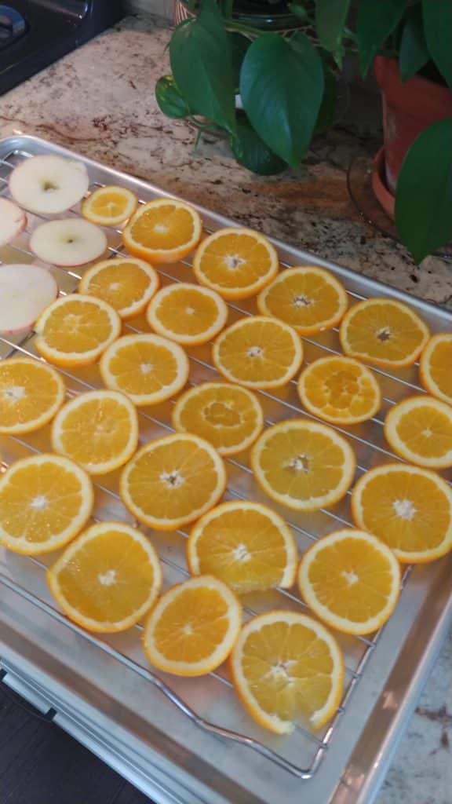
Work out how far the apple slice seen at 49,184 is from the camera's viewpoint. (Unit: cm) Answer in JSON.
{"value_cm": 89.6}
Verify: width of the sliced orange seen at 288,670 > 4 centimetres? Answer in JSON.
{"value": true}
Distance of the orange flesh segment seen at 98,575 from the lens in cm? Answer in JSON.
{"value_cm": 69.1}
Quick one: is the apple slice seen at 49,184 under 10 centimetres wide? Answer in JSON.
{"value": true}
Please estimate how far the apple slice seen at 49,184 lies from the orange flesh segment seen at 98,575. (Unit: cm) Answer in JSON.
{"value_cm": 35.9}
Give me the depth of the sliced orange seen at 288,670. (Unit: cm) Answer in JSON.
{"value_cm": 65.4}
Is the orange flesh segment seen at 98,575 small enough across to fit a 10 centimetres opening? Answer in JSON.
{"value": true}
